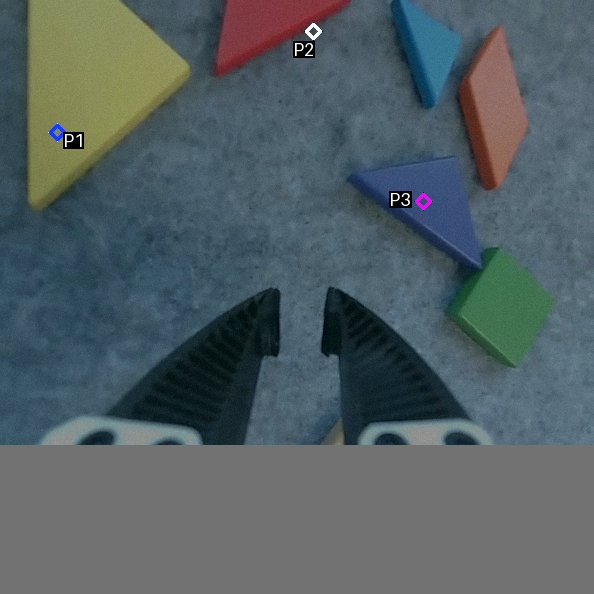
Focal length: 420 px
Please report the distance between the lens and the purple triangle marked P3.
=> 16.6 centimeters
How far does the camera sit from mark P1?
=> 13.2 centimeters
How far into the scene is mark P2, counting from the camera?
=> 17.3 centimeters
